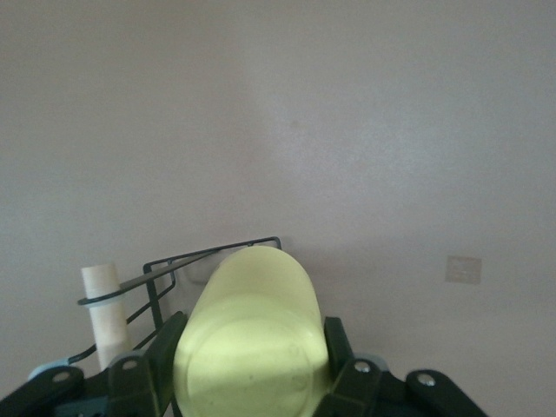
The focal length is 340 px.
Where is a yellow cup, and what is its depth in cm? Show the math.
Location: (252, 356)
Endpoints: (184, 331), (322, 331)
Size in pixels = 322 - 184 = 138 px
True size ≈ 4.9 cm
Distance from the camera = focal length * true size / size in pixels = 340 * 4.9 / 138 = 12.1 cm
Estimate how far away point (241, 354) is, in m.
0.114
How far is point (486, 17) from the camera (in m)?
0.295
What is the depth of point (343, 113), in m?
0.308
